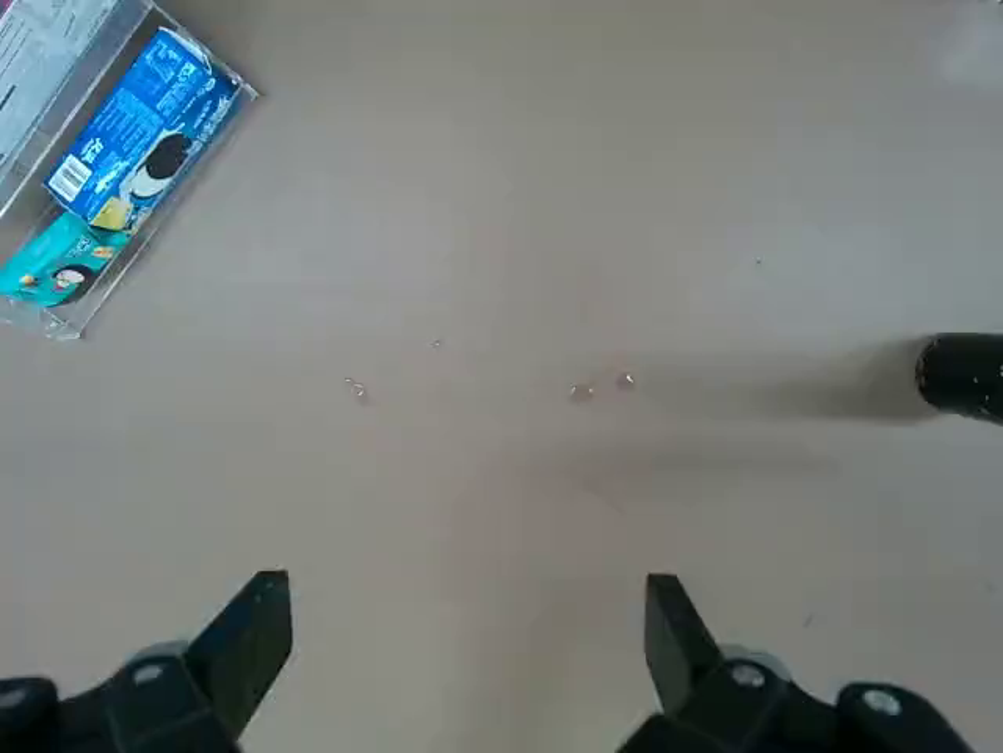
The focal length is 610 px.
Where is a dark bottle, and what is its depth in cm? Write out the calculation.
Pixel: (959, 369)
Edges: (959, 334), (959, 413)
Size in pixels = 413 - 334 = 79 px
Real size ≈ 7.9 cm
Depth = focal length · real size / size in pixels = 610 · 7.9 / 79 = 61.0 cm
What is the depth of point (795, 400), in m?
0.643
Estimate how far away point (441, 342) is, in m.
0.625
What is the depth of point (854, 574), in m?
0.668
